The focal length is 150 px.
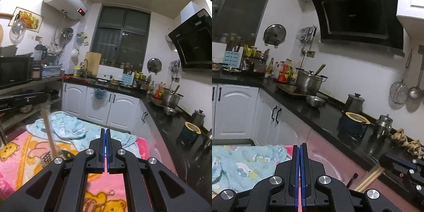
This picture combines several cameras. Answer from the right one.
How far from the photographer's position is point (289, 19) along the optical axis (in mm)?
1848

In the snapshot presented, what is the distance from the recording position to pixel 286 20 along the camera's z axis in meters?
1.823

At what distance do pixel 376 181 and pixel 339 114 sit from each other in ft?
2.028

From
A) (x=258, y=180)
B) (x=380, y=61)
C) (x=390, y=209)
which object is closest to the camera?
(x=390, y=209)

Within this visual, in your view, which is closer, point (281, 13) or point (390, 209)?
point (390, 209)

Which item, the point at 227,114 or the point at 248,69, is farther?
the point at 248,69

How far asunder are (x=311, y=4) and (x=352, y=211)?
7.534 ft

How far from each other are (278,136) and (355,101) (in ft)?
2.074

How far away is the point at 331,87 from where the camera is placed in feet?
4.880

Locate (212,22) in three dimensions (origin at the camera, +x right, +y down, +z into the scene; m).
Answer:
(-1.227, -1.053, 1.339)

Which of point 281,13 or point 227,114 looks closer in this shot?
point 227,114

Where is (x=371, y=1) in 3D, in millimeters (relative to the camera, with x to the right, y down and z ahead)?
(413, -749, 866)

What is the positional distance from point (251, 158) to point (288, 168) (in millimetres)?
583

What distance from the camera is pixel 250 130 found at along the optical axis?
1485mm

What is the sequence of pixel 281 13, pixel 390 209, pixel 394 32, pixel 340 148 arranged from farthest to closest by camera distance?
pixel 281 13
pixel 394 32
pixel 340 148
pixel 390 209

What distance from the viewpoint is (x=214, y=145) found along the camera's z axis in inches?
49.52

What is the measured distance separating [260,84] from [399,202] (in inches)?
54.69

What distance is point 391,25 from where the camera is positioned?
874 millimetres

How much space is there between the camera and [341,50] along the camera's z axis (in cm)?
143.1

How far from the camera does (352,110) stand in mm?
1138

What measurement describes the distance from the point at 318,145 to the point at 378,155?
0.313 metres

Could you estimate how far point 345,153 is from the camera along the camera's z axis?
0.635 metres

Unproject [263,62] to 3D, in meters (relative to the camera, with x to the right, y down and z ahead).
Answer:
(-0.655, -0.543, 1.762)
